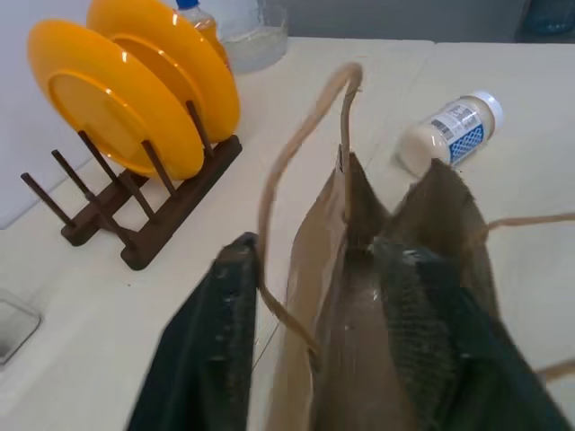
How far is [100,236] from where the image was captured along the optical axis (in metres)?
0.400

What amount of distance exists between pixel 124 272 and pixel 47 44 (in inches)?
8.40

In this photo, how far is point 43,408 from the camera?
278 millimetres

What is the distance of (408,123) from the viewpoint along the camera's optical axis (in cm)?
43.5

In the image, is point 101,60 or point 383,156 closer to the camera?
point 101,60

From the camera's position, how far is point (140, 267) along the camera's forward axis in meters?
0.353

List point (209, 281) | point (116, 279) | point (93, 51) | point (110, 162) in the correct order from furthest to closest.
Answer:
point (110, 162), point (116, 279), point (93, 51), point (209, 281)

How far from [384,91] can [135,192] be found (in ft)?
1.165

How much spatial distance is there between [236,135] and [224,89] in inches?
4.90

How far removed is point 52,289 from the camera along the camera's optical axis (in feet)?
1.182

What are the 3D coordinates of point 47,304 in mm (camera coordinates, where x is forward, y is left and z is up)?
(348, 236, -86)

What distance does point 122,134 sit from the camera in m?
0.351

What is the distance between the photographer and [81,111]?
1.160ft

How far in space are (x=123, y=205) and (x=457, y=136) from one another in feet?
1.239

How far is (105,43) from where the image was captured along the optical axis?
276 millimetres

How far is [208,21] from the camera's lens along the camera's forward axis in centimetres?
47.1

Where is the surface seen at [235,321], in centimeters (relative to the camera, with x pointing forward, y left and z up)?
(6.8, 1.0, -2.0)

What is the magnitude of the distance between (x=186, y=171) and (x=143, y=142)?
57mm

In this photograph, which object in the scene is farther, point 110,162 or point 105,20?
point 110,162

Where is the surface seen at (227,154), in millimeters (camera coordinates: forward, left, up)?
(435, 72, 77)

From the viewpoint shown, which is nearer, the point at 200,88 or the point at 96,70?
the point at 96,70

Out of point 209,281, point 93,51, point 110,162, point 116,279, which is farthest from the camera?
point 110,162

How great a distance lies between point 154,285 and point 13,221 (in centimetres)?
25.5
